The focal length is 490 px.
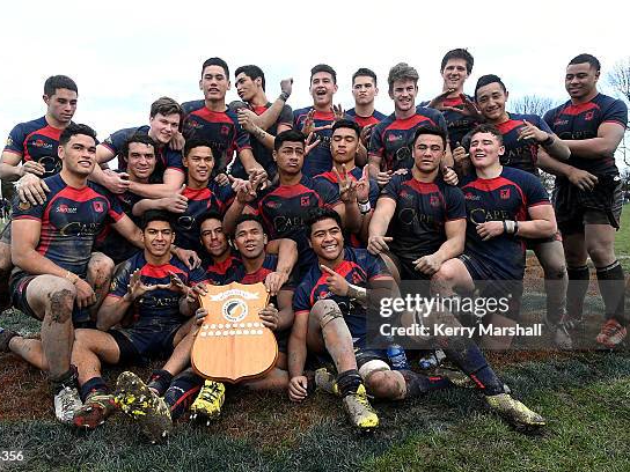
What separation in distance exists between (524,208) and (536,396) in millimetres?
1980

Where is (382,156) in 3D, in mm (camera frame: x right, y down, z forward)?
(777, -913, 5710)

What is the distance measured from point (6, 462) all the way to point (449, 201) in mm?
4159

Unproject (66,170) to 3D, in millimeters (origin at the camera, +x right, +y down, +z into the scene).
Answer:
(-2285, -602, 4489)

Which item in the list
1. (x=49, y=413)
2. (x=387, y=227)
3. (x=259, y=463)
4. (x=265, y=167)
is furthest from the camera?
(x=265, y=167)

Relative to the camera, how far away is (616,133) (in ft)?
18.2

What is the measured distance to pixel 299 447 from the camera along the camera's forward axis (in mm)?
3192

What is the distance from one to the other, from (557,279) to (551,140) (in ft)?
4.95

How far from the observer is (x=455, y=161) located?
17.5 feet

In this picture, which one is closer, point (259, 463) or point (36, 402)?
point (259, 463)

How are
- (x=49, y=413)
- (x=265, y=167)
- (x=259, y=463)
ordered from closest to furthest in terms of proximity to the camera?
(x=259, y=463)
(x=49, y=413)
(x=265, y=167)

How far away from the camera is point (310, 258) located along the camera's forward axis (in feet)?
16.5

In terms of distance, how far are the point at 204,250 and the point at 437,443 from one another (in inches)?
118

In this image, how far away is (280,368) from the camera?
167 inches

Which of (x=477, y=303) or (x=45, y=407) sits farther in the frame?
(x=477, y=303)

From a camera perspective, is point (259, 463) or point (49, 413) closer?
point (259, 463)

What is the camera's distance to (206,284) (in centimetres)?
454

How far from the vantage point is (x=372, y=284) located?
14.5ft

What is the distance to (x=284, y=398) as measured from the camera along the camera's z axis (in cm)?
398

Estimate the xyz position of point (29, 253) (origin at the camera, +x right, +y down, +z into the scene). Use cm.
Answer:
(-243, 15, 414)

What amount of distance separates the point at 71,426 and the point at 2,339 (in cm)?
187

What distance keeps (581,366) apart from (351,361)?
7.78 ft

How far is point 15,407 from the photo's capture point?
12.7 feet
